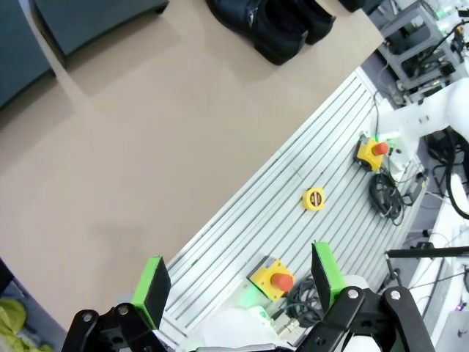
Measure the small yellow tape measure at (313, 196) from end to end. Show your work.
Physical span: about 5.5 cm
Edge pixels: (313, 188), (313, 210)
Span in the image = 210 - 188 = 22 px
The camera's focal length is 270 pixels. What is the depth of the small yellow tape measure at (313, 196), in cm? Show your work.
Depth = focal length * physical span / span in the image = 270 * 5.5 / 22 = 67.5 cm
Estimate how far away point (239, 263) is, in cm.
59.6
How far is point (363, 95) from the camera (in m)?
0.838
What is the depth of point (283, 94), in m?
0.538
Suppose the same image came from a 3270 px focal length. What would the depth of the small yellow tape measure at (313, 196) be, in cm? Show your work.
Depth = focal length * physical span / span in the image = 3270 * 5.5 / 22 = 817.5 cm
